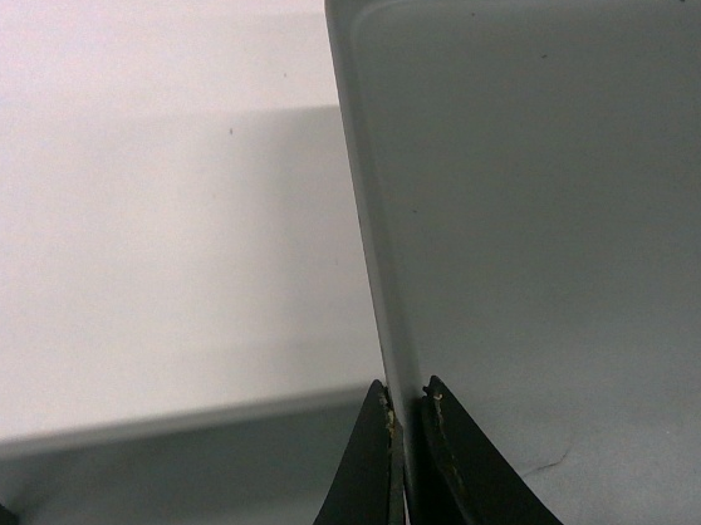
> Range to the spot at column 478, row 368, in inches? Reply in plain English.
The distance between the lens and the spot at column 478, row 368 is 4.2 in.
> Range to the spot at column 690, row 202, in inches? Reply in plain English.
The distance between the lens and the spot at column 690, row 202 is 5.3 in.
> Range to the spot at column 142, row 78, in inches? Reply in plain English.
The distance between the lens and the spot at column 142, row 78 is 10.7 in.
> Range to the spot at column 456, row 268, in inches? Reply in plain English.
The distance between the lens and the spot at column 456, row 268 is 4.8 in.
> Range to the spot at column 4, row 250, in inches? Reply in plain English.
The distance between the lens and the spot at column 4, row 250 is 8.5 in.
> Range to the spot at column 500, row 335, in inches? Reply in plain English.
The distance between the lens and the spot at column 500, row 335 is 4.4 in.
